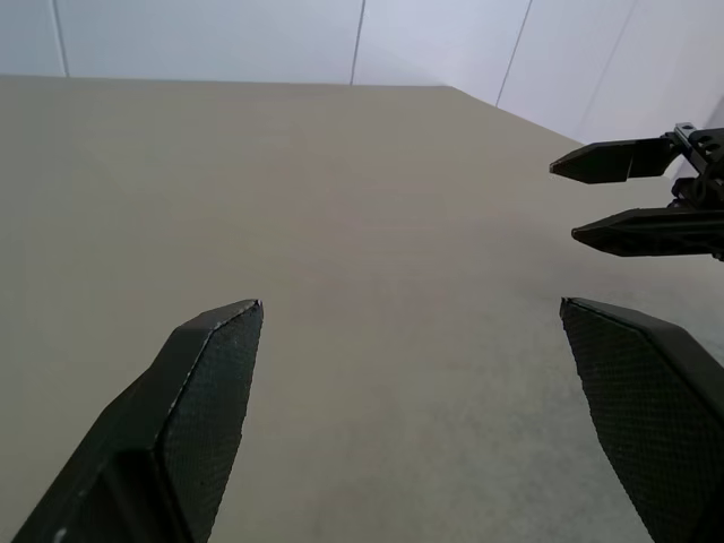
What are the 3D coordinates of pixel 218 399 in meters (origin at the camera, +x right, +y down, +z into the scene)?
(-0.025, 0.021, 0.076)

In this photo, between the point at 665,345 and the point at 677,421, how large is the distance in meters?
0.012

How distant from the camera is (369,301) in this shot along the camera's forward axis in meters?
0.264

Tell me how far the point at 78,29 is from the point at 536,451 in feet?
1.977

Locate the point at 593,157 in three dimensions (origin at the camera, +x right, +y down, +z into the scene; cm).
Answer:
(14.1, -7.3, 27.6)

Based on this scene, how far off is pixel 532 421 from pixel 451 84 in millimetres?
734

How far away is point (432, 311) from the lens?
0.267 meters

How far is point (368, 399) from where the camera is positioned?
20.4cm

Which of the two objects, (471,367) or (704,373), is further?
(471,367)

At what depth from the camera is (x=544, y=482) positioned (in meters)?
0.186

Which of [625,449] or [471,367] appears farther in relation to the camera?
[471,367]

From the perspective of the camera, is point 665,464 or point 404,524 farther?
point 404,524

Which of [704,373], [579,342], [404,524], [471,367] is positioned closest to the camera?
[704,373]

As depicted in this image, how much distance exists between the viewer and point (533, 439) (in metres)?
0.204

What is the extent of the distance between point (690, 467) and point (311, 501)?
0.420 ft

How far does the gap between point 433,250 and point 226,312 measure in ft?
0.829

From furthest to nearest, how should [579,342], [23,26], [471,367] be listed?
1. [23,26]
2. [471,367]
3. [579,342]

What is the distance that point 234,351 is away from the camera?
86mm

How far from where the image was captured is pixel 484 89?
2.808 ft

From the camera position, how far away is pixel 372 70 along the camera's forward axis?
71.6 centimetres

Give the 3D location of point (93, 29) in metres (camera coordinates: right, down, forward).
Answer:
(-0.304, -0.276, 0.498)

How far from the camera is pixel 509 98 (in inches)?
34.17
